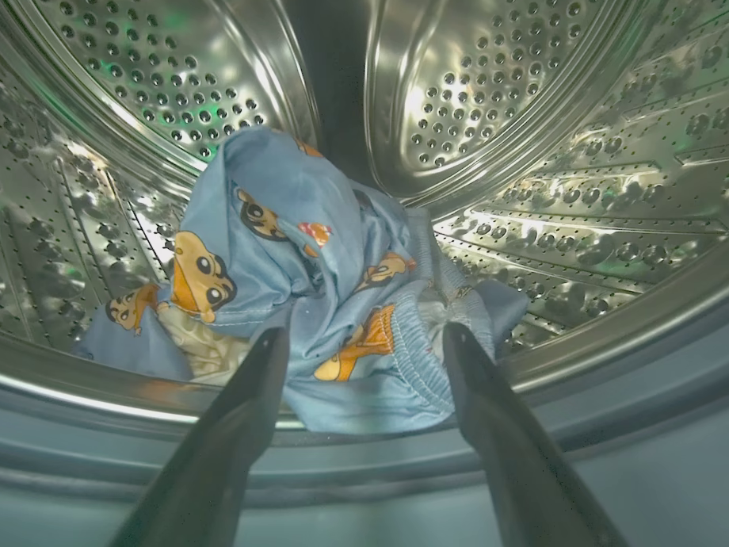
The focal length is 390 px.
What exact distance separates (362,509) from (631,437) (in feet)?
0.33

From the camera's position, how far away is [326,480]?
5.97 inches

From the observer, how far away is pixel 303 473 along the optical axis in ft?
0.50

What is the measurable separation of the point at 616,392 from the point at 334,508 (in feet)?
0.37

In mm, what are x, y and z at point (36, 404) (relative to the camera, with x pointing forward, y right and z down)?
(138, -118, 48)

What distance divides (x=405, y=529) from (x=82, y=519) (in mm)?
108

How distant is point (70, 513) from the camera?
123mm

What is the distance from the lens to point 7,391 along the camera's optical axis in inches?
5.27

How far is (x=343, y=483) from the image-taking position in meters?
0.15

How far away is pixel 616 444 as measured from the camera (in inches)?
4.86

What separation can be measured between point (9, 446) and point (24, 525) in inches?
1.02

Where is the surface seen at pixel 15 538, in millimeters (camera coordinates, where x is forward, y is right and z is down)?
(110, -103, 78)

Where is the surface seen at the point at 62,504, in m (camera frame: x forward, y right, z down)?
(0.124, -0.099, 0.076)

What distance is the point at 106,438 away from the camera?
0.476 feet

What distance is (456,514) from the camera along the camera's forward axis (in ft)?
0.45

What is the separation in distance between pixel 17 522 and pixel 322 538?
9.6 centimetres

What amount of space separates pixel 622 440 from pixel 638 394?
16mm

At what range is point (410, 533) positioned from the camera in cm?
13.6
